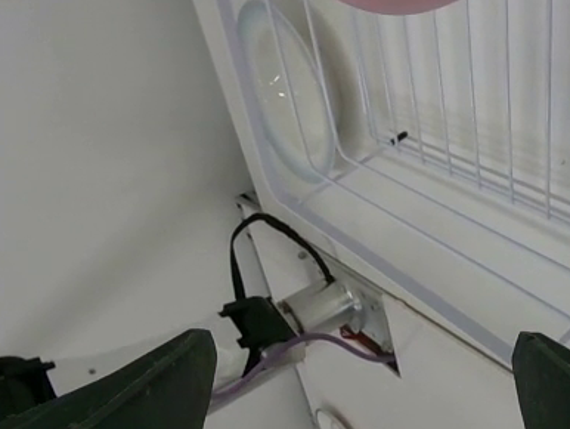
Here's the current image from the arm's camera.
Question: What's the camera's distance to the spot at (352,417)? Round it. Don't use digits.
Answer: Ninety-eight centimetres

Question: how far the spot at (408,349) from the spot at (471,309)
Round it. Don't use digits.
Answer: Seventeen centimetres

Question: Determine whether the spot at (291,407) is positioned at a distance of less than 310 centimetres from the camera. (Y/N)
Answer: Y

Question: Can you tell how far the spot at (471,309) is from the camera? Round it. Don't use digits.
Answer: Fifty centimetres

Question: Which has the lower depth value, the spot at (464,348) or the spot at (408,349)?
Answer: The spot at (464,348)

